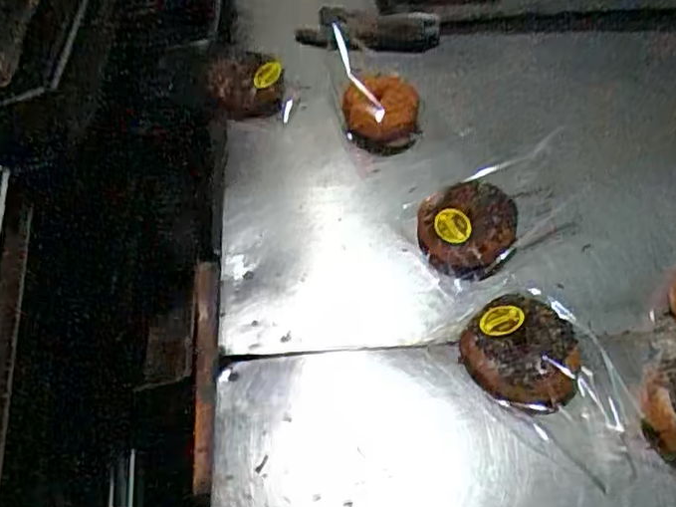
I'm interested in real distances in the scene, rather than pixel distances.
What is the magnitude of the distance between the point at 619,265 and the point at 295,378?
355mm

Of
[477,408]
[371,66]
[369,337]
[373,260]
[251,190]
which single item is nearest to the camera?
[477,408]

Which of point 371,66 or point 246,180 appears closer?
point 246,180

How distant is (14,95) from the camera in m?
0.629

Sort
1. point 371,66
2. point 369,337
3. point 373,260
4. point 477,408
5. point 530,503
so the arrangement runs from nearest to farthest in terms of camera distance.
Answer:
point 530,503 < point 477,408 < point 369,337 < point 373,260 < point 371,66

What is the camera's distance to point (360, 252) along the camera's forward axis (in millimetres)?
666

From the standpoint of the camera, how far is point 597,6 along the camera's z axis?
944mm

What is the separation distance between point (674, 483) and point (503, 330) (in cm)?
17.8

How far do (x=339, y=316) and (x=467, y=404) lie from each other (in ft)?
0.482

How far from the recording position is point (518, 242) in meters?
0.647

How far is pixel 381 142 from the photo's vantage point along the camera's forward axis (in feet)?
2.673

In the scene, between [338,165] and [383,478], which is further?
[338,165]

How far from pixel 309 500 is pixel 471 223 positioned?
30.1cm

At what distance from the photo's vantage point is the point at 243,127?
78.4 cm

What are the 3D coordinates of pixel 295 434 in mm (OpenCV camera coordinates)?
(-34, 147, 530)

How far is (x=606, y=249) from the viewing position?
2.241 ft

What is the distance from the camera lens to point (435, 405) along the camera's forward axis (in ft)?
1.760

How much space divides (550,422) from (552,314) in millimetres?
98

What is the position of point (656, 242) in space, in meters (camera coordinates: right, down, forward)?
(0.335, -0.011, 0.687)

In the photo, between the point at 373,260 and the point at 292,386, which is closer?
the point at 292,386

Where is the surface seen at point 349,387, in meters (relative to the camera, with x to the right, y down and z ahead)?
(0.011, 0.115, 0.558)

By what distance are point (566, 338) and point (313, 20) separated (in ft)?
2.137

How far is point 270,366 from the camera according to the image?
57.9 cm
